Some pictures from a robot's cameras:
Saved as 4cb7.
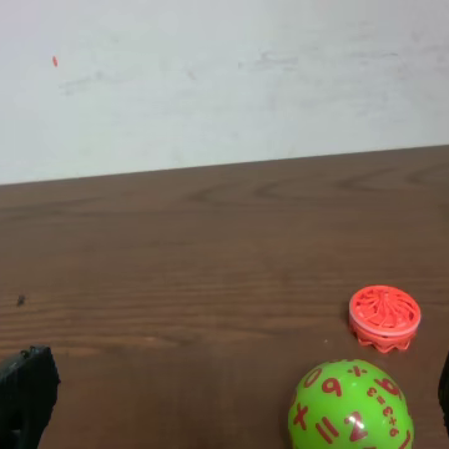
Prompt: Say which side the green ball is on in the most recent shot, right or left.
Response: right

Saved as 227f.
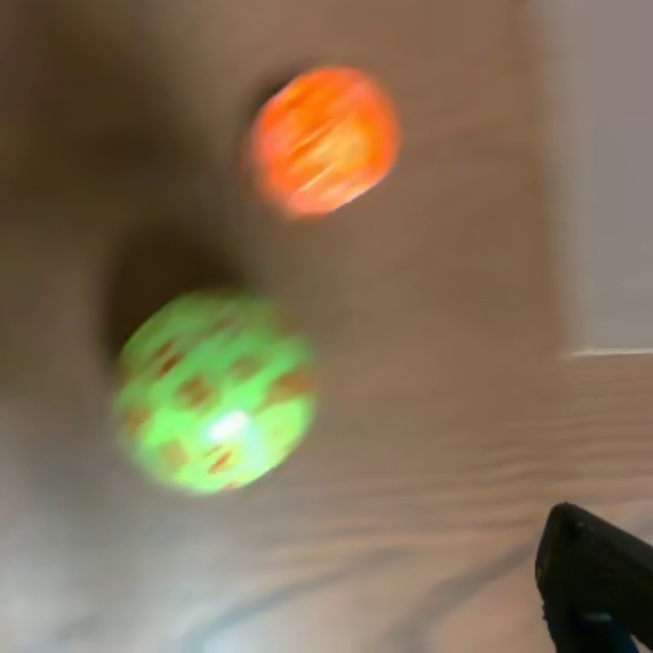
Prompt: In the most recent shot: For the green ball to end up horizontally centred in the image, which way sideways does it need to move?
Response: right

